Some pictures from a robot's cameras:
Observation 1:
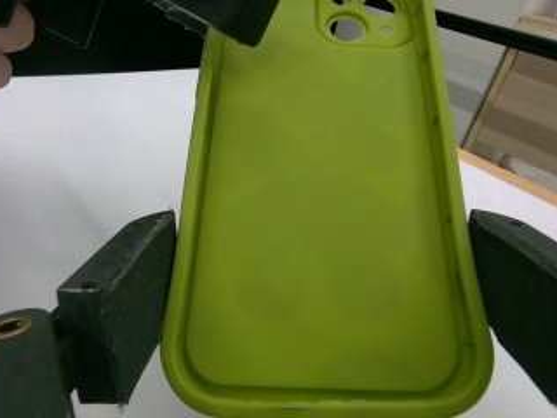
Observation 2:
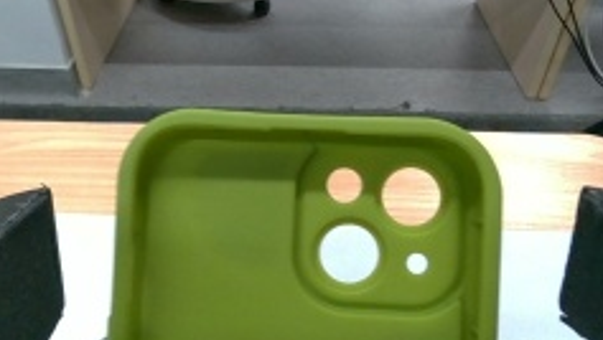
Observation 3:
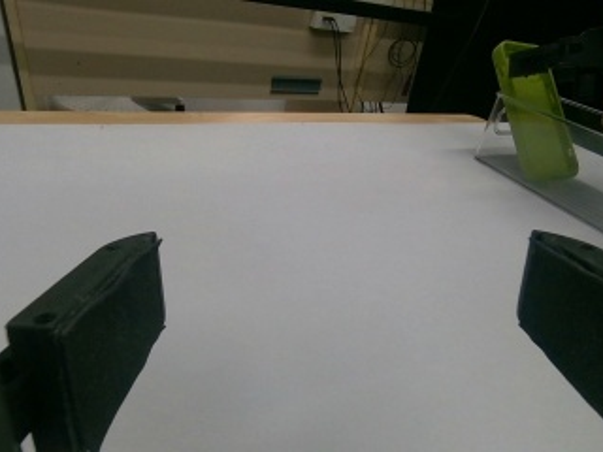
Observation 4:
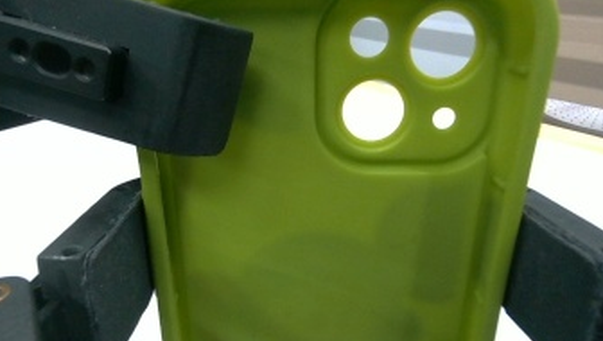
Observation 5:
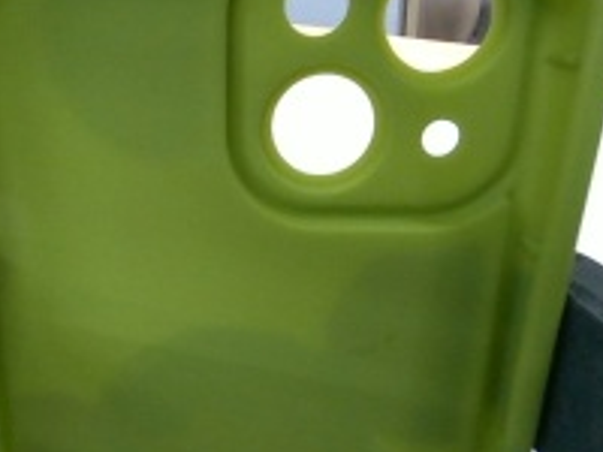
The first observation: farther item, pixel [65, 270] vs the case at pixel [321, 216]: pixel [65, 270]
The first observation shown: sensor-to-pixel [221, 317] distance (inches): 3.5
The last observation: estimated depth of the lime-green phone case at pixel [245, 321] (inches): 3.3
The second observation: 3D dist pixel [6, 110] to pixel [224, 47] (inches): 24.6
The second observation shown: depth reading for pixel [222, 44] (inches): 64.4
